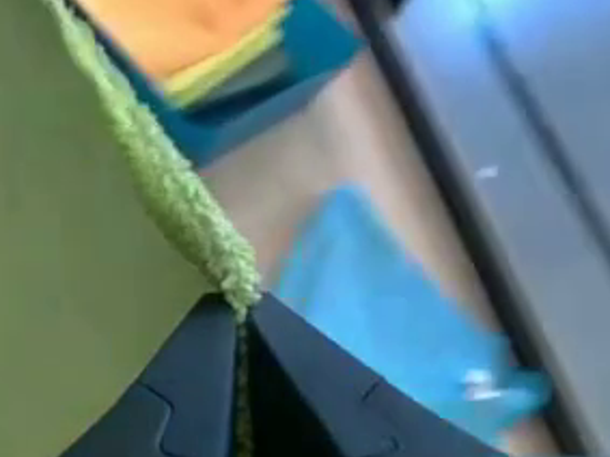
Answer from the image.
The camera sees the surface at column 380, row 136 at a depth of 0.629 metres.
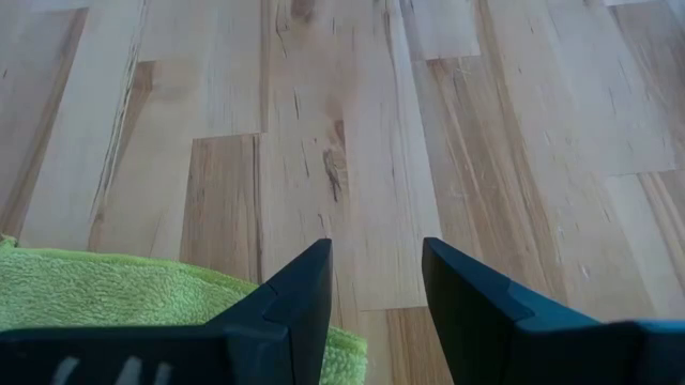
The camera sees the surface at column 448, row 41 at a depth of 0.220 metres.
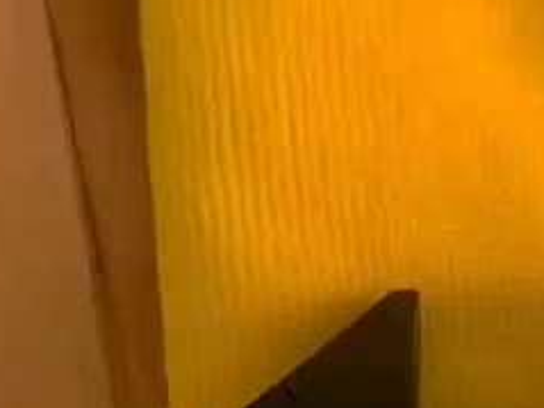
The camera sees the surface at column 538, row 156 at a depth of 0.112 metres.
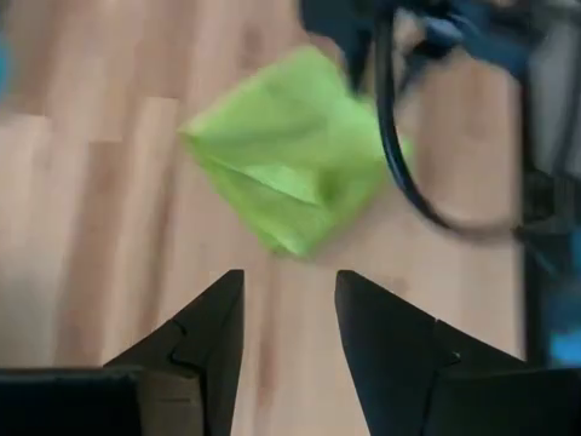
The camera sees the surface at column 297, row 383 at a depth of 0.324 metres.
